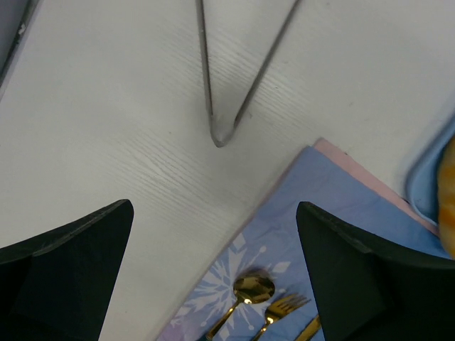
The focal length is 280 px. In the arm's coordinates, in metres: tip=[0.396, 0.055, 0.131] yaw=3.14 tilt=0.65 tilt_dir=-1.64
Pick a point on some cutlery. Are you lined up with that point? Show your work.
Cutlery: pixel (285, 305)
Where the gripper would land if it went straight down: (214, 164)
Error right in the image ≈ 0.074 m
Error up in the image ≈ -0.155 m
Image right, in the arm's axes = (cos(yaw), sin(yaw)) = (cos(3.14), sin(3.14)) = (-1.000, 0.002)
Image up, in the arm's axes = (-sin(yaw), cos(yaw)) = (-0.002, -1.000)
Move = error right * image right + error up * image up = 0.074 * (-1.000, 0.002) + (-0.155) * (-0.002, -1.000) = (-0.074, 0.155) m
Goal = tip + move = (0.396, 0.055) + (-0.074, 0.155) = (0.322, 0.210) m
Length of the move = sqrt((-0.074)^2 + 0.155^2) = 0.172 m
Lined up (within 0.02 m)? 0.172 >= 0.02, so no
